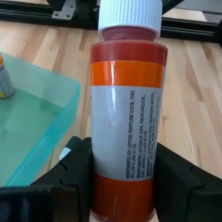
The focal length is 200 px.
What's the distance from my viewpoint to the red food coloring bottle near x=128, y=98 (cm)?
Roughly 7.6 cm
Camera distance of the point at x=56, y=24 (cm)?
Roughly 51.1 cm
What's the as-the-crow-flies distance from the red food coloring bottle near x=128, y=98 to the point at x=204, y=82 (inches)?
Roughly 16.2 in
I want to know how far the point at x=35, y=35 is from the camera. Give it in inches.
Roughly 18.8 in
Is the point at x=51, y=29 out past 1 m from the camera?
No
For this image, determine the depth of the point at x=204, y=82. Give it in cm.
Roughly 43.4 cm
